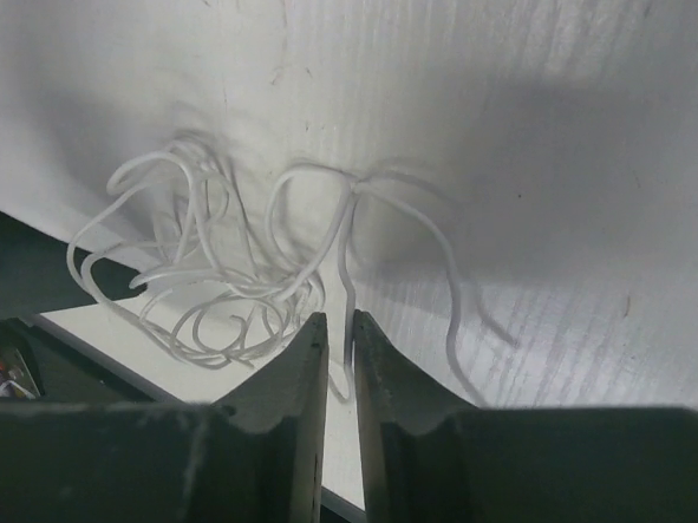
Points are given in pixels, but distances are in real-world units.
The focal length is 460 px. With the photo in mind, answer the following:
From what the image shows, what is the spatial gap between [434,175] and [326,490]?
0.632 feet

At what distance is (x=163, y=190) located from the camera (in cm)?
19.5

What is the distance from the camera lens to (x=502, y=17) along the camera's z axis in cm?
10.3

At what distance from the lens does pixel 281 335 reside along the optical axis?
0.610ft

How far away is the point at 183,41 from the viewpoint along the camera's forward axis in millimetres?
153

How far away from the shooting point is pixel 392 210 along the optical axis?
14.2 cm

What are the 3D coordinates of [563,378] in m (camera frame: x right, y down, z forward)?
(0.065, 0.035, 0.138)

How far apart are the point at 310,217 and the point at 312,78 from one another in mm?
46

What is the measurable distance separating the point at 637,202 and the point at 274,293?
12.3cm

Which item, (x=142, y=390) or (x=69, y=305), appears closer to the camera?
(x=69, y=305)

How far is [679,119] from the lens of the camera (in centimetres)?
9.6

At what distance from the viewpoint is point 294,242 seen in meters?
0.170

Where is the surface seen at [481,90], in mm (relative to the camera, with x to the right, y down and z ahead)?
(32, -42, 113)

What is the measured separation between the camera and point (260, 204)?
0.170 metres

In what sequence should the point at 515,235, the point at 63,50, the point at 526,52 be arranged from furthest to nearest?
the point at 63,50 > the point at 515,235 > the point at 526,52

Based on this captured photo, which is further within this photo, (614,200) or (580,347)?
(580,347)

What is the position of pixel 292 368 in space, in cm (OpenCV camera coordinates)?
(-1.2, 2.2, 9.5)

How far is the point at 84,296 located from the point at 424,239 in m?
0.154

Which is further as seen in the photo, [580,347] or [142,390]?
[142,390]

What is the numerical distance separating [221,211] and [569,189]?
0.412 feet

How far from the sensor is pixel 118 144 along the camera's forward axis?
19.7cm

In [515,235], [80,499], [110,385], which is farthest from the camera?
[110,385]

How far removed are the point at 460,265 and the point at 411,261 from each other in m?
0.016
